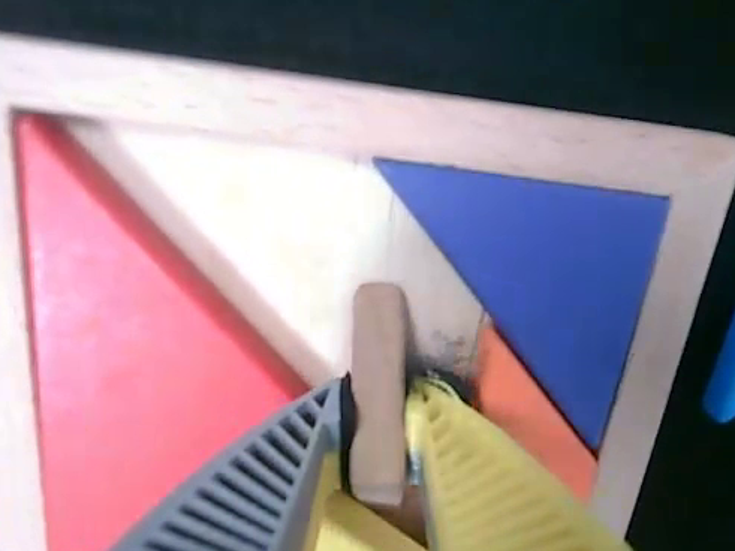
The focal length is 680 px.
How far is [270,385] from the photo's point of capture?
11.5 cm

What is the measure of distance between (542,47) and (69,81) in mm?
69

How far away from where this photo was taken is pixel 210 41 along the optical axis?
0.102 metres

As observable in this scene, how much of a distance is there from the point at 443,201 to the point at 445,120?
0.040 feet

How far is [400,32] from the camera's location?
0.329 feet

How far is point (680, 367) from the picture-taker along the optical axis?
0.121 m

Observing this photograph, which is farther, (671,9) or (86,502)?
(86,502)

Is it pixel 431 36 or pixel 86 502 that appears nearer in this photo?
pixel 431 36

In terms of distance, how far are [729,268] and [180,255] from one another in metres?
0.092

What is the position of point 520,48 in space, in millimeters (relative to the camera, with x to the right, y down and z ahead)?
(23, -33, 101)

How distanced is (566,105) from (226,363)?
2.67 inches

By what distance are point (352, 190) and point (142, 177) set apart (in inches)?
1.29

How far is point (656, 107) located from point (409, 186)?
40mm

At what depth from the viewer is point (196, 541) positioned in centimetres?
8.6

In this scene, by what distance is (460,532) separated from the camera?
3.54 inches

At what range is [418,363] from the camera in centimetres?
12.0

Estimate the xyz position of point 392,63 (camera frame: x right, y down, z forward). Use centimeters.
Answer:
(0.4, -3.1, 10.2)

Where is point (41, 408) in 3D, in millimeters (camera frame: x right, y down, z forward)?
(-55, 23, 117)

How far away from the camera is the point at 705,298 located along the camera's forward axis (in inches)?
4.56

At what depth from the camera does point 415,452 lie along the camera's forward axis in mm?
116
